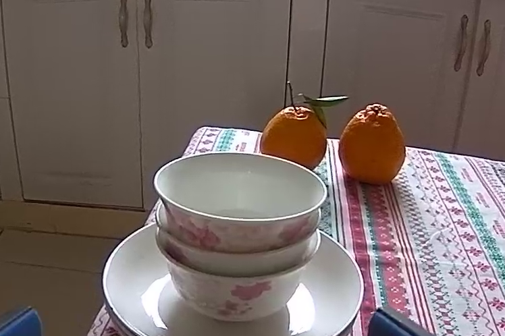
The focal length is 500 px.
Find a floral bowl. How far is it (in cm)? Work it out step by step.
Position in the image: (223, 297)
Opposite edges: (172, 281), (295, 291)
Size in pixels = √((295 - 172)² + (291 - 281)²) = 123 px
Physical size ≈ 7.9 cm
Depth = focal length × physical size / size in pixels = 500 × 7.9 / 123 = 32.1 cm
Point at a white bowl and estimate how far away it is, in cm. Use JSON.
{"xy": [231, 203], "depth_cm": 35.1}
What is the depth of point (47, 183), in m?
1.411
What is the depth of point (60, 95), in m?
1.279
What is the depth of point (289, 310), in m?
0.341
